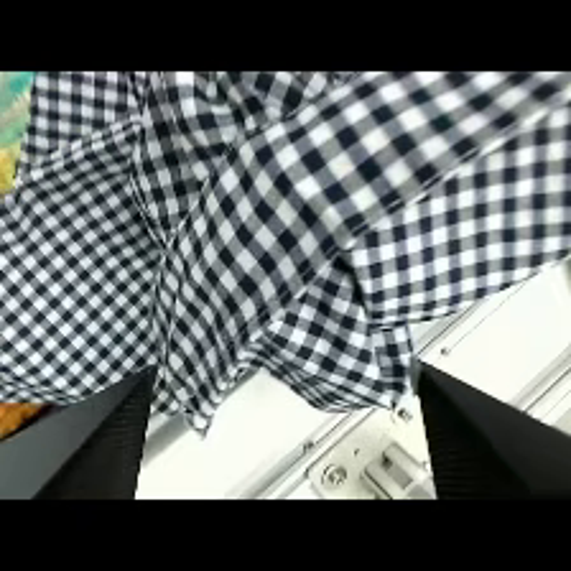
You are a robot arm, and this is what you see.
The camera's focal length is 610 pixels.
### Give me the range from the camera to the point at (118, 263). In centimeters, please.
35.8 cm

